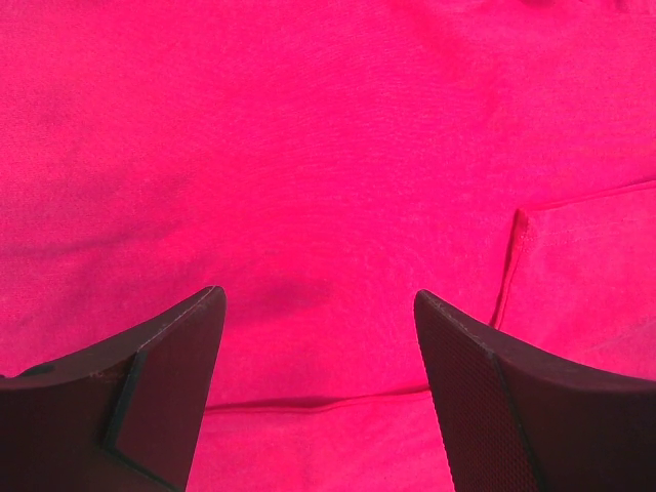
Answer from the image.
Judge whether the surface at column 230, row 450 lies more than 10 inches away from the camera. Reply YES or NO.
NO
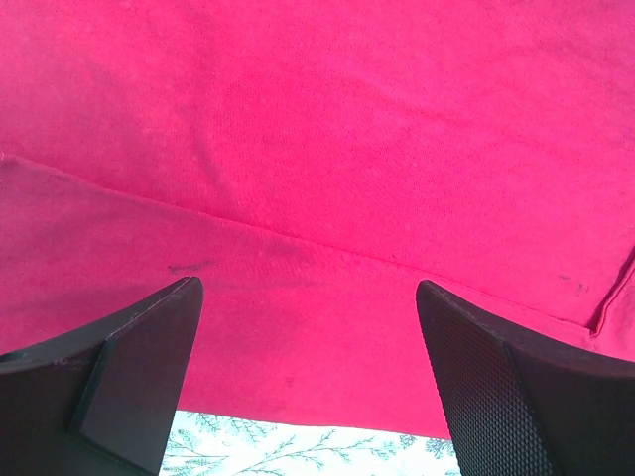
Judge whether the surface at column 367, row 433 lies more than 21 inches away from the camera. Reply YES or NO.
NO
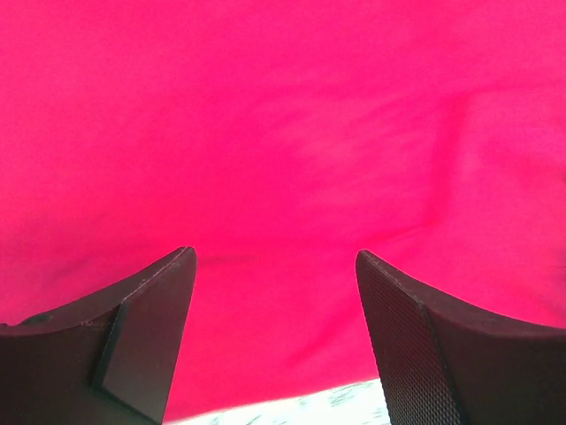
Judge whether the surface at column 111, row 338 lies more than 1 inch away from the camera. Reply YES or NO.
YES
